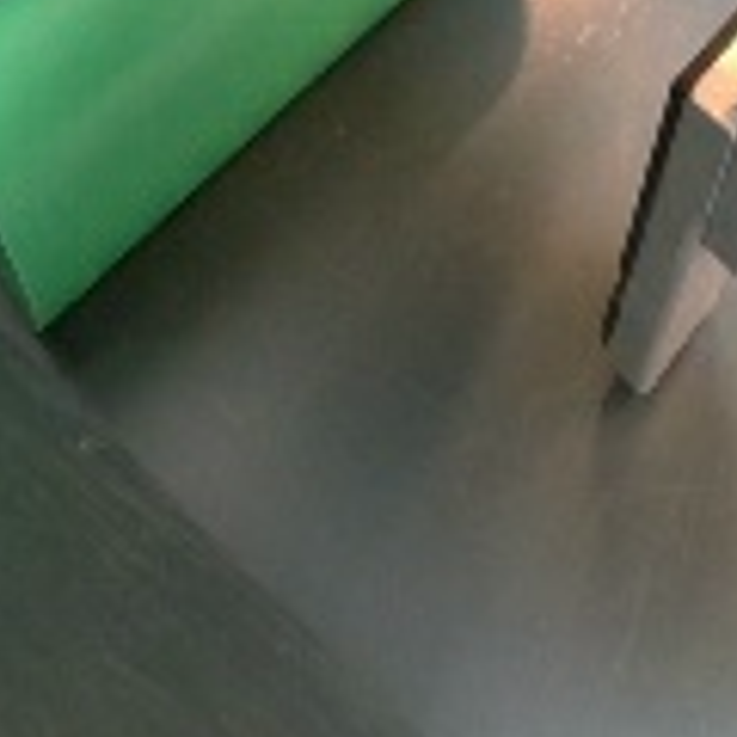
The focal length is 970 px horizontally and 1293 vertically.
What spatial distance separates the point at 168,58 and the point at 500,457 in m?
0.059

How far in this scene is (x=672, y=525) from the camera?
0.124 meters

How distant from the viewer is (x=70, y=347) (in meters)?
0.135

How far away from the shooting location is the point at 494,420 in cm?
13.0

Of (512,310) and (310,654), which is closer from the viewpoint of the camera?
(310,654)

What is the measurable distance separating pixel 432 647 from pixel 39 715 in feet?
0.172

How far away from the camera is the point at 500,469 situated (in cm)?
12.7

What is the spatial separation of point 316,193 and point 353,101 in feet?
0.049

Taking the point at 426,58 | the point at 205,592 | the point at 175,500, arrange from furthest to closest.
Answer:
the point at 426,58 → the point at 175,500 → the point at 205,592

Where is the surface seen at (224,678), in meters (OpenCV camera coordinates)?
(-0.014, 0.023, 0.096)

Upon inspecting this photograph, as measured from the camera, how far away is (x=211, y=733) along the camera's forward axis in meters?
0.089

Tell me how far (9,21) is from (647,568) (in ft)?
0.311

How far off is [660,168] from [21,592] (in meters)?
0.079

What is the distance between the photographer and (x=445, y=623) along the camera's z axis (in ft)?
0.393

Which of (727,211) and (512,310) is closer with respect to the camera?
(727,211)

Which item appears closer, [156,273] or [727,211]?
[727,211]

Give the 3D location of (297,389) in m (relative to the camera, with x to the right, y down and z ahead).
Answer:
(-0.010, 0.002, 0.132)

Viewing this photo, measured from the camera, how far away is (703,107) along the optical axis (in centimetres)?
10.5

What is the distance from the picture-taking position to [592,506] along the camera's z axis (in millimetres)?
126

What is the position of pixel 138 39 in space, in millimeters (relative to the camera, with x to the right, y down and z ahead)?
(-30, -32, 122)

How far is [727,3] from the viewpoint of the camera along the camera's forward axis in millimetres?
160

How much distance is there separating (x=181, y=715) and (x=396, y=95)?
0.290 ft

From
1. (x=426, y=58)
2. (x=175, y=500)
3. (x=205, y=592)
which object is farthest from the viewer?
(x=426, y=58)
